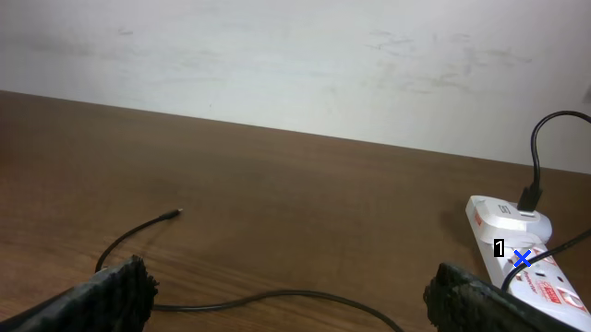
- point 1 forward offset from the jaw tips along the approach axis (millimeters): 168
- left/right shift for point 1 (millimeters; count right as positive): +235
